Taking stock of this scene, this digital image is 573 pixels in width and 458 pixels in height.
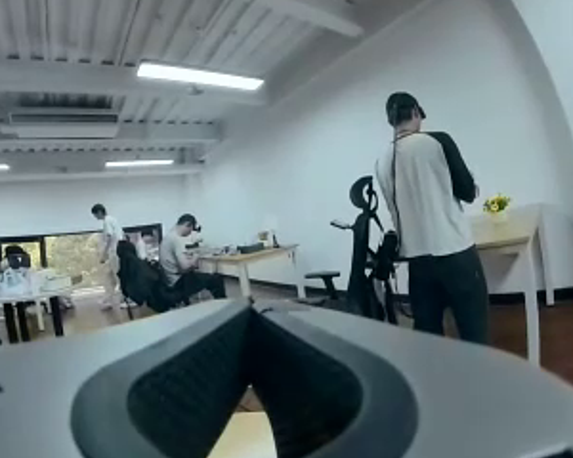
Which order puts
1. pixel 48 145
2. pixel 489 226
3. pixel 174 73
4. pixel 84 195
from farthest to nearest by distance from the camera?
pixel 84 195 > pixel 48 145 > pixel 174 73 > pixel 489 226

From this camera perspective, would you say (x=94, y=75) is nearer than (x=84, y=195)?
Yes

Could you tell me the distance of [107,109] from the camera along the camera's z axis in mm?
3166

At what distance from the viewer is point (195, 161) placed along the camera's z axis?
528.2 cm

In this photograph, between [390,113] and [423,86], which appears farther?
[423,86]

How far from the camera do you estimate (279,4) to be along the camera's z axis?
5.748ft

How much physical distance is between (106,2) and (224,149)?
3.32m

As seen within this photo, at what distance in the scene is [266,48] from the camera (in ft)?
9.23

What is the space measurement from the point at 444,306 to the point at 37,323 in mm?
4612

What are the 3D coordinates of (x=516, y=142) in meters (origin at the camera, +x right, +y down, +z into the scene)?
(1.682, -0.530, 1.796)

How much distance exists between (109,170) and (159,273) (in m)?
3.14

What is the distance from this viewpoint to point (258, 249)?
10.262 feet

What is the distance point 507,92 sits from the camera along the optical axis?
1733 mm

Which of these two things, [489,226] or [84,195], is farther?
[84,195]

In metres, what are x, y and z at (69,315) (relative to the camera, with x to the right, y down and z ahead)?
(-3.146, 1.465, 3.717)

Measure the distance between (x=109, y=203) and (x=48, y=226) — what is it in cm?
119.3

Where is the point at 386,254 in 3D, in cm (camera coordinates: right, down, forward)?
(49.8, 13.8, 146.8)

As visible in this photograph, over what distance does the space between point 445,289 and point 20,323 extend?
10.190ft

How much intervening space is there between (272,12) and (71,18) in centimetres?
181.2

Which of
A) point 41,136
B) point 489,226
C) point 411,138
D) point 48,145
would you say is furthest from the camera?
point 48,145

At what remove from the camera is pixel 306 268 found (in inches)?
149.36

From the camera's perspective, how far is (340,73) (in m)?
2.74

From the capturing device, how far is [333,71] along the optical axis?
2807 mm
